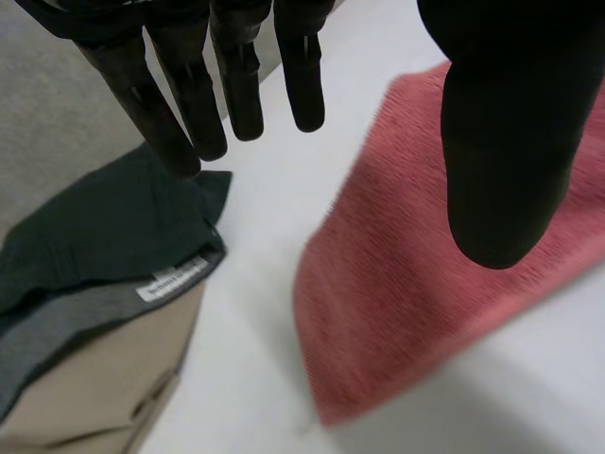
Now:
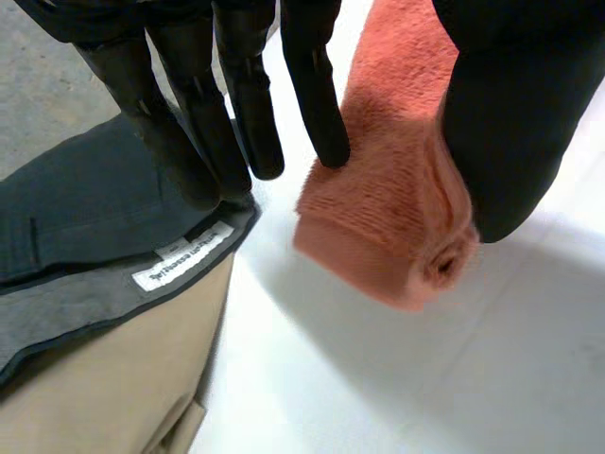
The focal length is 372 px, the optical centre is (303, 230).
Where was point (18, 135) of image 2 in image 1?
[29, 152]
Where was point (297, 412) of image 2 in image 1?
[236, 382]
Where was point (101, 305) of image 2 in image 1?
[117, 308]
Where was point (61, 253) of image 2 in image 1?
[91, 271]
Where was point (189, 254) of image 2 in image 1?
[175, 278]
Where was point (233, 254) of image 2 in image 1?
[205, 281]
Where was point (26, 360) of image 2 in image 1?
[71, 340]
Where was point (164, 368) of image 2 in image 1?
[157, 352]
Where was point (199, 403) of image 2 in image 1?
[177, 375]
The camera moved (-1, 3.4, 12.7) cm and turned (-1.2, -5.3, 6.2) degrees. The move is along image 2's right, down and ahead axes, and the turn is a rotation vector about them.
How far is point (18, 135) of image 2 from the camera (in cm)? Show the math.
In image 1: (29, 152)
Lens distortion: small
Corrected for the turn = (29, 152) rotated by (1.2, 5.3, -6.2) degrees = (71, 175)
Shift in x = 71 − 18 = 53 px
Pixels from centre = 71 − 303 = -232 px
Depth = (focal length × move right − pixels from centre × move ahead) ÷ shift = (372 × (-1) − (-232) × 12.7) ÷ 53 = (-372 − (-2946.4)) ÷ 53 = 2574.4 ÷ 53 = 48.6 cm
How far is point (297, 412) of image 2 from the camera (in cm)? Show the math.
In image 1: (236, 382)
Lens distortion: small
Corrected for the turn = (236, 382) rotated by (1.2, 5.3, -6.2) degrees = (287, 376)
Shift in y = 376 − 412 = -36 px
Pixels from centre = 376 − 230 = 146 px
Depth = (focal length × move down − pixels from centre × move ahead) ÷ shift = (372 × 3.4 − 146 × 12.7) ÷ (-36) = (1264.8 − 1854.2) ÷ (-36) = -589.4 ÷ (-36) = 16.4 cm
